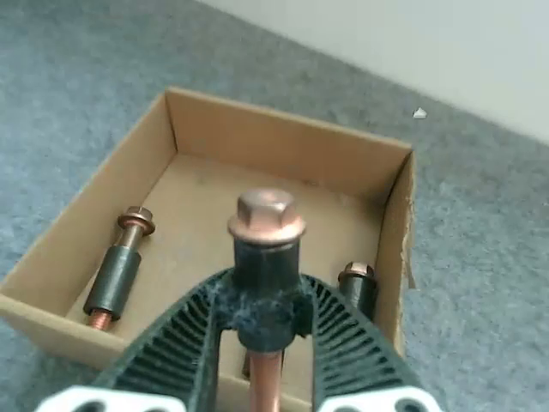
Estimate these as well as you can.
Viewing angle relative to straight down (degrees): 40°
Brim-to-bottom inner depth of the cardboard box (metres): 0.05 metres
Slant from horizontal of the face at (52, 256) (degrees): 89°
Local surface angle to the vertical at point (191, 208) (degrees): 88°
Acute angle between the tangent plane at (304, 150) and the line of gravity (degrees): 0°
